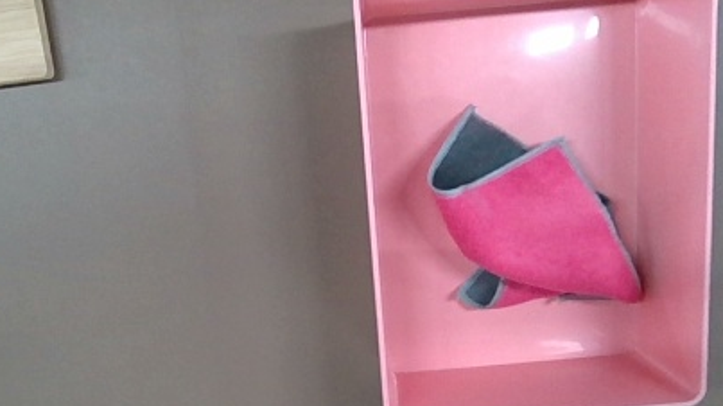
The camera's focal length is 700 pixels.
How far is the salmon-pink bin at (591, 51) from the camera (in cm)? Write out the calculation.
Actual size ≈ 25.7 cm
Opposite edges: (369, 203), (712, 175)
Apparent size = √((712 − 369)² + (203 − 175)²) = 344 px
Distance = focal length × actual size / apparent size = 700 × 25.7 / 344 = 52.3 cm
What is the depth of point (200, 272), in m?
0.600
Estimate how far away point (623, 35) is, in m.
0.559
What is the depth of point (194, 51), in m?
0.560
